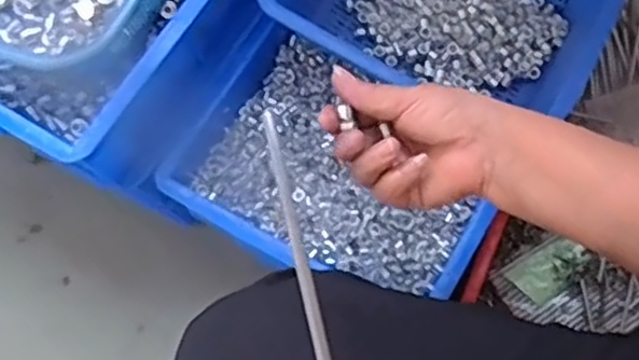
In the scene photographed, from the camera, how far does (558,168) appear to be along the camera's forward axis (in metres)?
0.433

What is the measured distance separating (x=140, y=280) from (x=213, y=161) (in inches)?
9.29

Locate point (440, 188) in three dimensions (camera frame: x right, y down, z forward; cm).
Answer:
(8.1, 0.5, 47.2)

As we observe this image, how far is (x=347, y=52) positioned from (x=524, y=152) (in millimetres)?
265

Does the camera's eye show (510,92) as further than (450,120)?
Yes

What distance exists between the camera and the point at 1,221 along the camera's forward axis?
0.974 m

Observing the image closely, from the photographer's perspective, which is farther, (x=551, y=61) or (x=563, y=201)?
(x=551, y=61)

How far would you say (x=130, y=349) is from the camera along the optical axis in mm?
906

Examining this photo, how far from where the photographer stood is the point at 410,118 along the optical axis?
1.527ft

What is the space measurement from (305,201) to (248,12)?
0.203m

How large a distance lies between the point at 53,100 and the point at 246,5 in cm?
20.8

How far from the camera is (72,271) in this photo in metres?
0.944

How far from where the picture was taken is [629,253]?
414mm

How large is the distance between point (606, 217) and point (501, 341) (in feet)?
0.423

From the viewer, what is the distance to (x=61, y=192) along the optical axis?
3.186 ft

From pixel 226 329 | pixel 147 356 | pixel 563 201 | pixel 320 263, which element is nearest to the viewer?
pixel 563 201

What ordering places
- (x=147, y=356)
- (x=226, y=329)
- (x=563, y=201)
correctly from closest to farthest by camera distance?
1. (x=563, y=201)
2. (x=226, y=329)
3. (x=147, y=356)

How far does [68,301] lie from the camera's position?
0.933m

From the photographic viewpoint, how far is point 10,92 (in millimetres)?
756

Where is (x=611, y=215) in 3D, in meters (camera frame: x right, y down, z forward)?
(0.174, 0.021, 0.413)

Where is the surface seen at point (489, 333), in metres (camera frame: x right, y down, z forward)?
(0.120, 0.107, 0.499)

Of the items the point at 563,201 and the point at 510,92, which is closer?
the point at 563,201

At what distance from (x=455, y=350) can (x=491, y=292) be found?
0.288 metres
